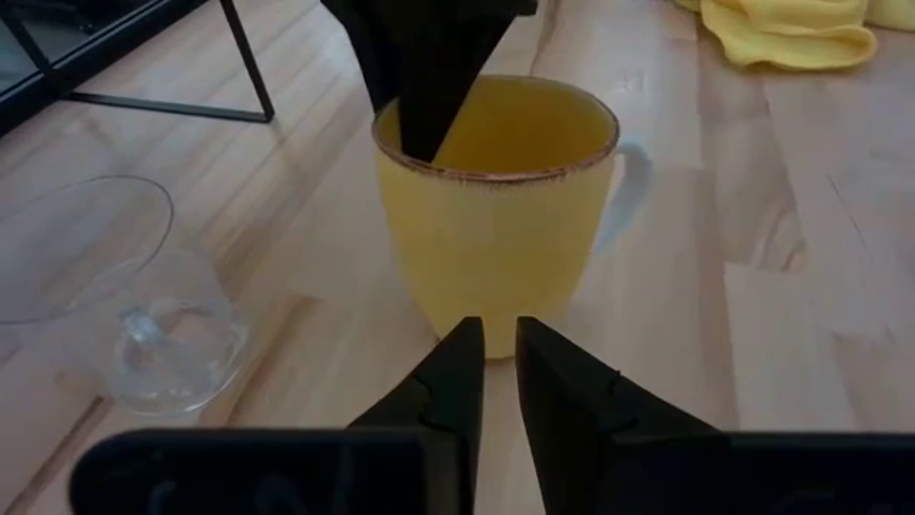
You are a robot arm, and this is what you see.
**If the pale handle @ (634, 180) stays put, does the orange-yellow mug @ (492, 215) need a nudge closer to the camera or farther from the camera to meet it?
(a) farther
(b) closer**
(a) farther

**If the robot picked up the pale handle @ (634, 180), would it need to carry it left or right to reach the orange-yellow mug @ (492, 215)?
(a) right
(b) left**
(b) left

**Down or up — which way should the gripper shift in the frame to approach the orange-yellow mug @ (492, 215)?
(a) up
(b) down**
(a) up

